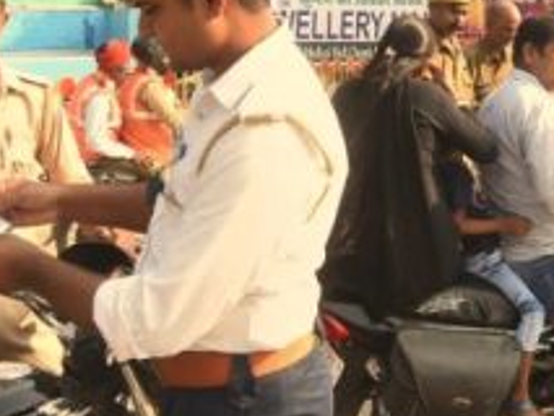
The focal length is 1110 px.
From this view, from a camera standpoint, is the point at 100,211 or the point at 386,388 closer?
the point at 100,211

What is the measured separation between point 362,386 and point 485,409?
42 centimetres

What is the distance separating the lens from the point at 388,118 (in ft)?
12.0

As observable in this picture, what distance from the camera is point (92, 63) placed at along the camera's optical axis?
13668 millimetres

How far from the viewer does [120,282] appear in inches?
72.5

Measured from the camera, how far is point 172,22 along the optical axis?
1.90 meters

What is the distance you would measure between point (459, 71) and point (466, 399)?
325 cm

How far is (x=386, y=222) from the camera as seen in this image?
12.0ft

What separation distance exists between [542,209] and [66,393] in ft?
5.99

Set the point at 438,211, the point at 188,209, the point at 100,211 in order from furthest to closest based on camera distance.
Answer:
the point at 438,211 > the point at 100,211 > the point at 188,209

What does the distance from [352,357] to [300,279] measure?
1829mm

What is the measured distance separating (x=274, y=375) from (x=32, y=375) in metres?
0.93

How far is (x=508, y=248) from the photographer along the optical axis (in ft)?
12.6

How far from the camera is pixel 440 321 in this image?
3753mm

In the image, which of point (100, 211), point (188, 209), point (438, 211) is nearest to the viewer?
point (188, 209)

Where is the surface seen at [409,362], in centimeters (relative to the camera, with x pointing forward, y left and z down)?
(360, -44, 50)

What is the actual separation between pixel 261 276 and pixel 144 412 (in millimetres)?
832

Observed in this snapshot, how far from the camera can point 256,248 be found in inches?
71.7

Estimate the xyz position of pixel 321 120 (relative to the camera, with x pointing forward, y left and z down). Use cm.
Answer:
(193, -8, -15)

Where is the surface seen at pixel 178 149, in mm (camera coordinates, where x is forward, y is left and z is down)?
(1940, 166, -102)

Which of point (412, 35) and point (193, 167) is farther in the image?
point (412, 35)

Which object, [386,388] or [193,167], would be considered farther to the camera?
[386,388]

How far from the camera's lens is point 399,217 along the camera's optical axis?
12.0ft
